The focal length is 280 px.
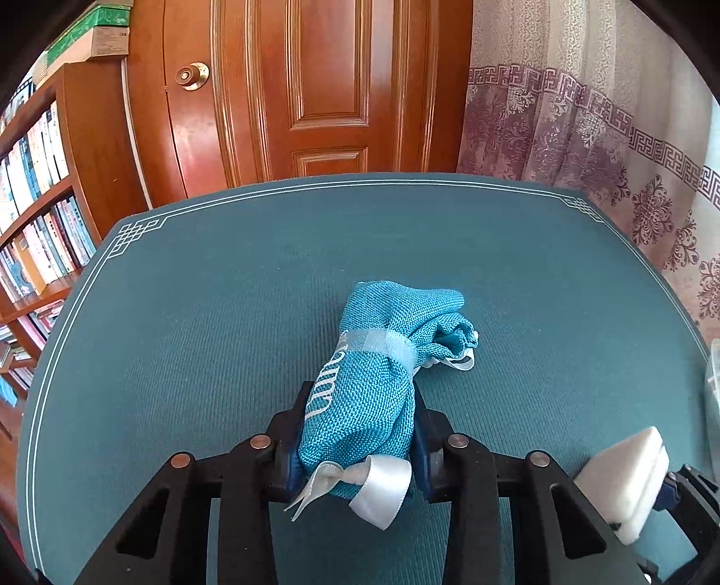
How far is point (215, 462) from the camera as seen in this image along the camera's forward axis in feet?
0.229

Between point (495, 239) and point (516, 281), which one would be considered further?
point (495, 239)

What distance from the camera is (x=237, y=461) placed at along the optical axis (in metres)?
0.067

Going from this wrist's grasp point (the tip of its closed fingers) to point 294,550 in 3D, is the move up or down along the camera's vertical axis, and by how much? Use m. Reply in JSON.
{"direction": "down", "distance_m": 0.063}

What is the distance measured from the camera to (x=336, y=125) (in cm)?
54.1

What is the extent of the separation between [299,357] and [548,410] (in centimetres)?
14.5

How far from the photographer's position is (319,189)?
0.275 metres

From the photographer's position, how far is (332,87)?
18.48 inches

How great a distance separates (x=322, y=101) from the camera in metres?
0.490

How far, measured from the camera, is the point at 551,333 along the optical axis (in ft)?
0.525

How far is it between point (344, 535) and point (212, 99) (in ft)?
2.430

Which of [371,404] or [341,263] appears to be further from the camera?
[341,263]

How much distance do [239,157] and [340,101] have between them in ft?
0.891

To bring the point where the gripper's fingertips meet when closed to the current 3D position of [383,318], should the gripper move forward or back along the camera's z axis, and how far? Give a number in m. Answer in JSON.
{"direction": "back", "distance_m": 0.018}

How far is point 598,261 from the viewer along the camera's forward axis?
224 millimetres

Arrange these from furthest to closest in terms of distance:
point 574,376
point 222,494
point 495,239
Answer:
point 495,239
point 574,376
point 222,494

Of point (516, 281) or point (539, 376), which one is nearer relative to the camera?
point (539, 376)

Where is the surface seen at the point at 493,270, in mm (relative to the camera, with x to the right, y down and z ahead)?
(103, -36, 199)

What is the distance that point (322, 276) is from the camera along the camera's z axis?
0.187 meters

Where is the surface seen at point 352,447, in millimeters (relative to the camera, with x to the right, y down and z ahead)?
(-3, 41, 80)

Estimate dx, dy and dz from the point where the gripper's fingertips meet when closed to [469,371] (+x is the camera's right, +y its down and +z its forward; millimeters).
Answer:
(59, -5, 12)

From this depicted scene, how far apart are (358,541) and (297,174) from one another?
0.703 m

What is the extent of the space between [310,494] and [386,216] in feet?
0.744

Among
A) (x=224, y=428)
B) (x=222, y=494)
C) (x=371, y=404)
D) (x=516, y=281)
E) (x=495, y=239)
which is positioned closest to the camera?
(x=222, y=494)

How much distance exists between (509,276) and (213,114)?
26.45 inches

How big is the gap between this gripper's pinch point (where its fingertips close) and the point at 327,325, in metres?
0.047

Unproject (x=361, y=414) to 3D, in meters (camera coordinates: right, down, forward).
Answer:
(0.000, 0.030, 0.080)
